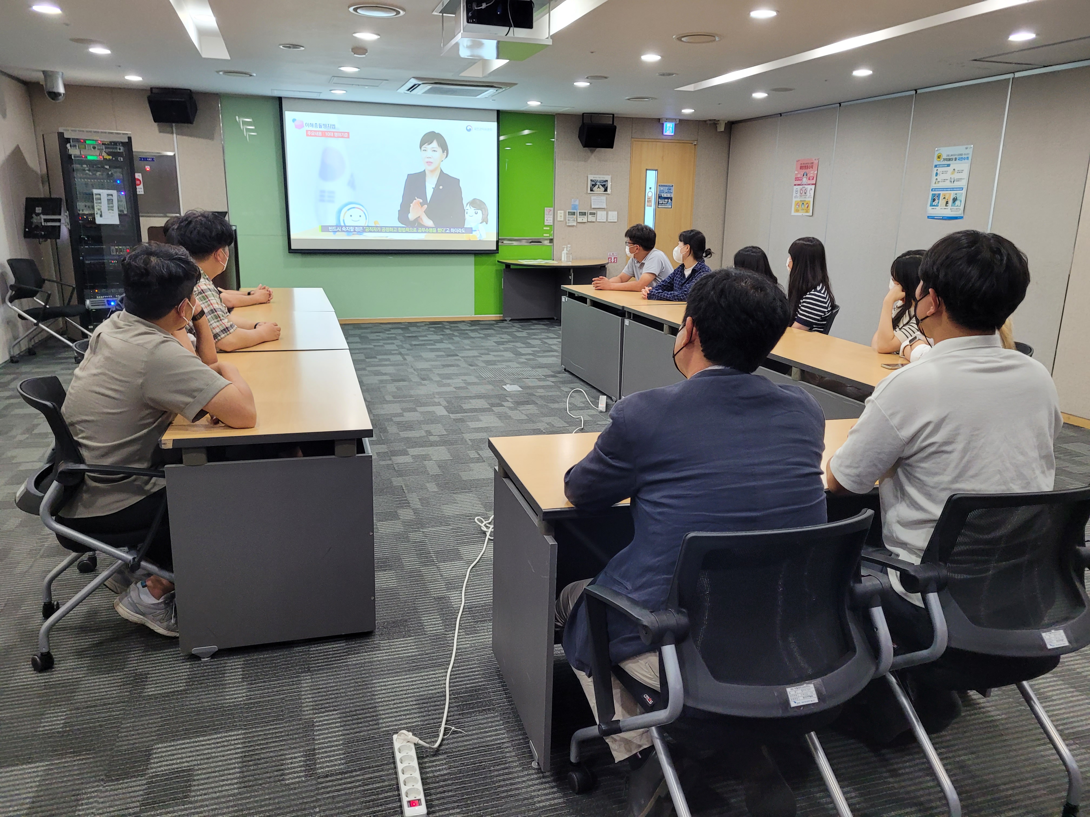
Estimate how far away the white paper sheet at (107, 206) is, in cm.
788.9
